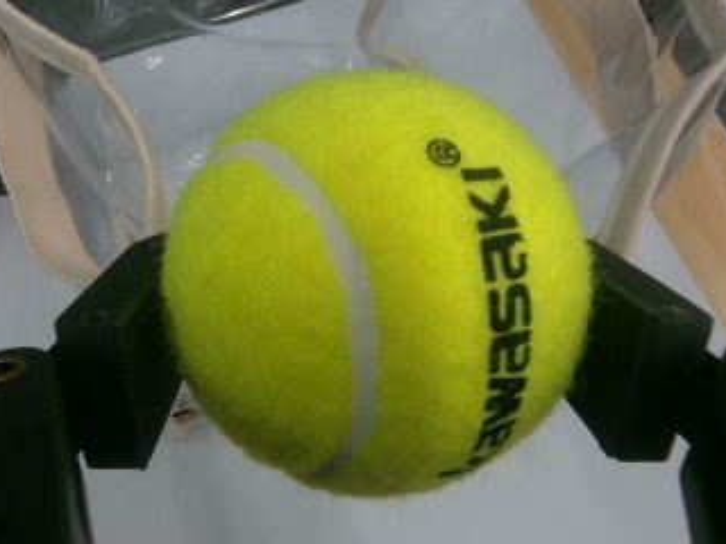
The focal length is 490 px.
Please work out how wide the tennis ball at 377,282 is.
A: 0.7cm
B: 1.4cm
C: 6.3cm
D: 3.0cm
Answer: C
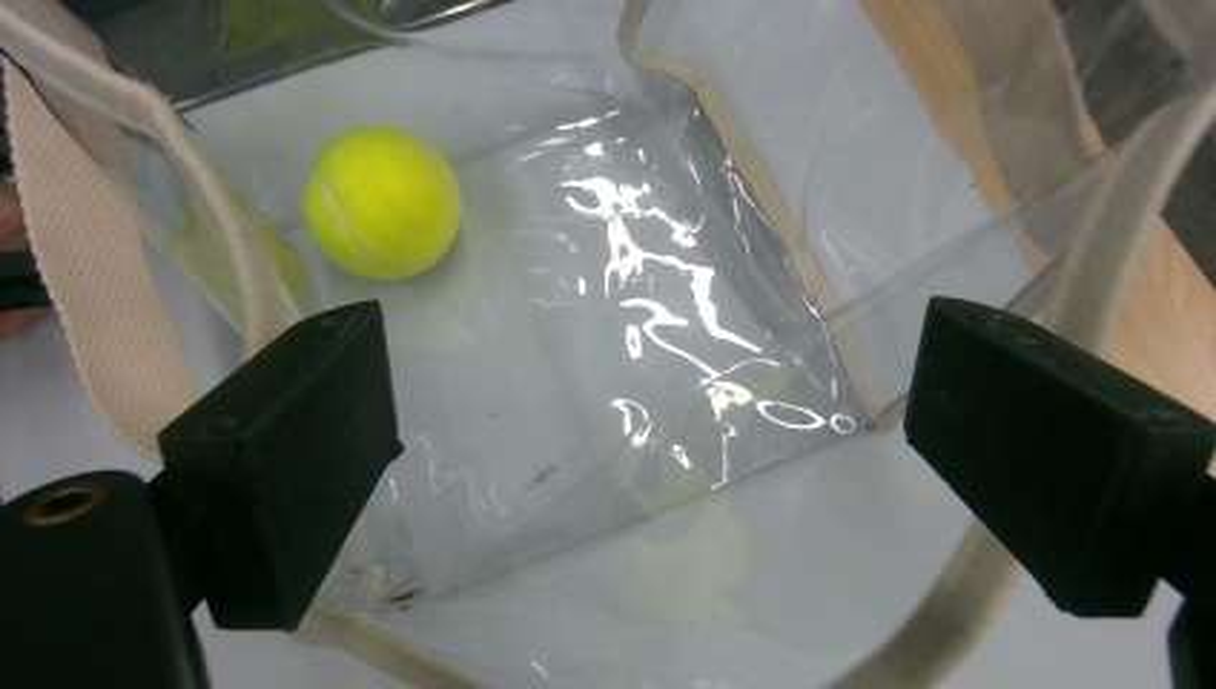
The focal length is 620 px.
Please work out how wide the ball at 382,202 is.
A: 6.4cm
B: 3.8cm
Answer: A
